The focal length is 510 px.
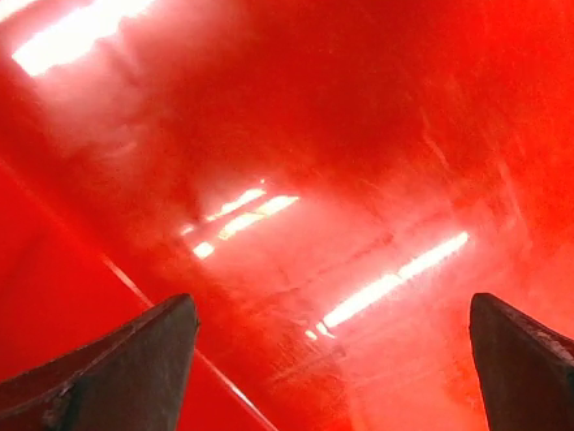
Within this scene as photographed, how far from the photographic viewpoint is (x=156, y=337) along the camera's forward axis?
0.392 feet

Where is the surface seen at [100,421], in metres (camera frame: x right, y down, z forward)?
(-0.033, 0.037, 0.092)

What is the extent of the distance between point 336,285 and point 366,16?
9.2 cm

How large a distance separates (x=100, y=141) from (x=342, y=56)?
7.4 centimetres

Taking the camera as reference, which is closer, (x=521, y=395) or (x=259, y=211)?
(x=521, y=395)

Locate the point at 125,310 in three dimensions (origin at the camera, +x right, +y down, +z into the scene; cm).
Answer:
(-5.2, 3.1, 16.9)

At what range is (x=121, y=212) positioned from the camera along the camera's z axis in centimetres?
16.2

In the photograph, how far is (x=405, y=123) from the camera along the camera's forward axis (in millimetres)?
158

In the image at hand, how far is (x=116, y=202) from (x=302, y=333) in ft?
0.269

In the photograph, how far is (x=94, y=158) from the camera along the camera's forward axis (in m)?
0.154

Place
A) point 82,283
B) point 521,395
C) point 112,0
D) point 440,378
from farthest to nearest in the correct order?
point 440,378 → point 82,283 → point 112,0 → point 521,395

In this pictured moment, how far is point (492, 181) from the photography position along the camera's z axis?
171mm

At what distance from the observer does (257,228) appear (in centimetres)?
17.1

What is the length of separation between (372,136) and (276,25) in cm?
4.4

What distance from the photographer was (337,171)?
0.536 feet

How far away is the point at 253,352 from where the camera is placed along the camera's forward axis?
0.633ft

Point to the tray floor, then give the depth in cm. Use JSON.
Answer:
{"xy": [367, 125], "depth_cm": 15.8}

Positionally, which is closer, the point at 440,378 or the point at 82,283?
the point at 82,283
